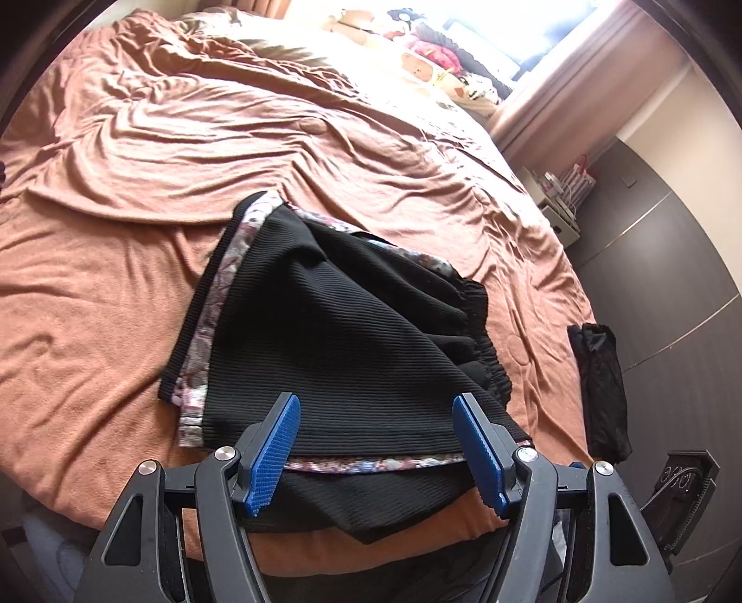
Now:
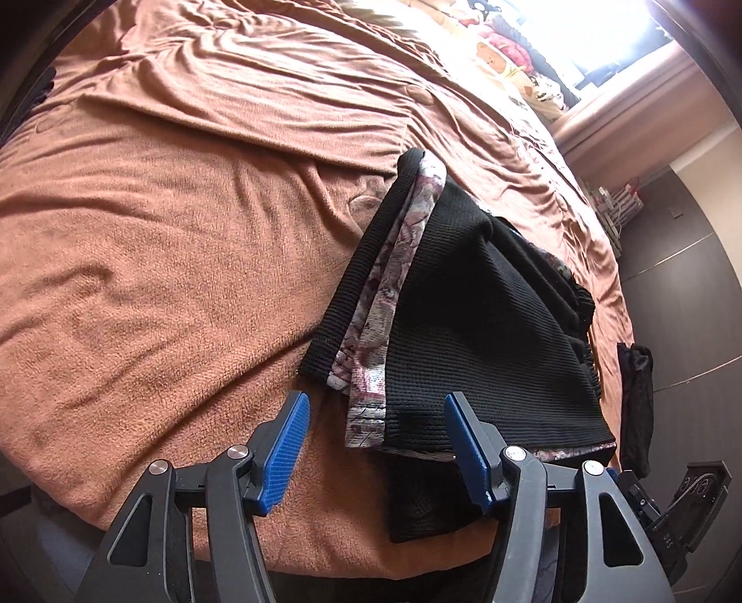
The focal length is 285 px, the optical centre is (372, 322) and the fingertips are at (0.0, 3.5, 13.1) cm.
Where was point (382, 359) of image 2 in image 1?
[203, 381]
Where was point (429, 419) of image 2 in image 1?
[241, 424]
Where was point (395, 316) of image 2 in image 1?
[213, 346]
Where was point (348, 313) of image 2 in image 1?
[185, 349]
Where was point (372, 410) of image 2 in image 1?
[191, 419]
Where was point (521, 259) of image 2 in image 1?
[375, 268]
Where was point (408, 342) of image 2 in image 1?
[230, 365]
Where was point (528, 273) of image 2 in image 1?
[382, 281]
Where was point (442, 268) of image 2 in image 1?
[256, 299]
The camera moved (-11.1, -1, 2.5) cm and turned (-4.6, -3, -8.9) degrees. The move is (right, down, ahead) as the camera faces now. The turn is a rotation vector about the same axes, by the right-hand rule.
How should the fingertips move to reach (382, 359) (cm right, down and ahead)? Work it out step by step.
Match in image 1: (203, 381)
Lens distortion: too large to triangulate
Estimated depth ≈ 14.5 cm
Right of the camera = (x − centre x) × depth ÷ focal length = (382 − 372) × 14.5 ÷ 285 = 0.5 cm
Down from the camera = (y − centre y) × depth ÷ focal length = (359 − 322) × 14.5 ÷ 285 = 1.9 cm
Offset = (right, down, depth) − fingertips = (0.5, 1.9, 14.5) − (0.0, 3.5, 13.1) = (0.5, -1.6, 1.4) cm
If I closed now, would that point be between the fingertips? no
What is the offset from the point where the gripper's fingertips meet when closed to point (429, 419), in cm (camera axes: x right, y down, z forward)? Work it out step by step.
Match in image 1: (241, 424)
Lens distortion: too large to triangulate
Estimated depth ≈ 13.6 cm
Right of the camera ≈ 2.9 cm
Down from the camera ≈ 4.9 cm
Offset = (right, down, depth) − fingertips = (2.9, 4.9, 13.6) − (0.0, 3.5, 13.1) = (2.9, 1.4, 0.5) cm
If I closed now, would that point be between the fingertips? maybe
